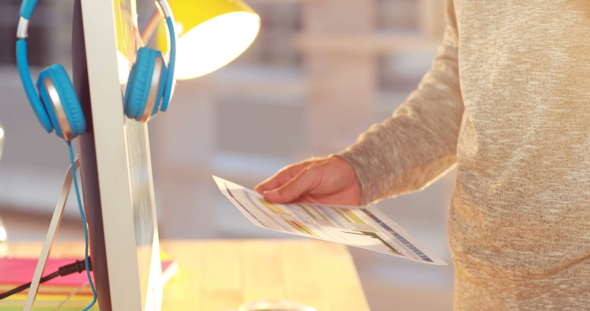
Prompt: Find the depth of the headphone ear cup at (64, 103). Tell me briefly.
Response: 1017 mm from the camera.

Prompt: real length of the printed document? Answer in a sentence.
Response: It's 313 mm long.

Prompt: What's the real length of the headphone ear cup at (64, 103), longest dimension? Tell me briefly.
Response: Looks like 76 mm.

Prompt: How far is the printed document from where the picture was taken? Tell me briefly.
Response: 1280 mm or so.

